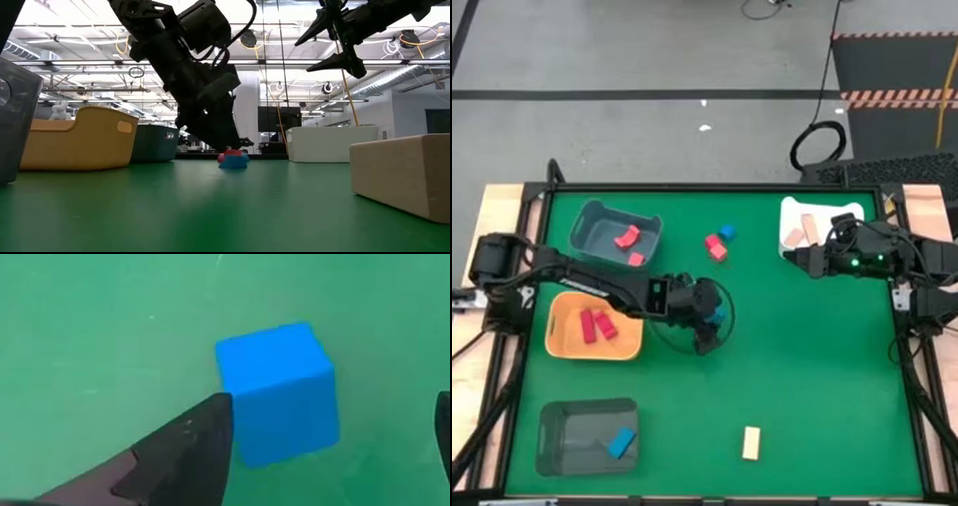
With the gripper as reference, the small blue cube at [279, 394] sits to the left.
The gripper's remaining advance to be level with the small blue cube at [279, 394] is 6mm.
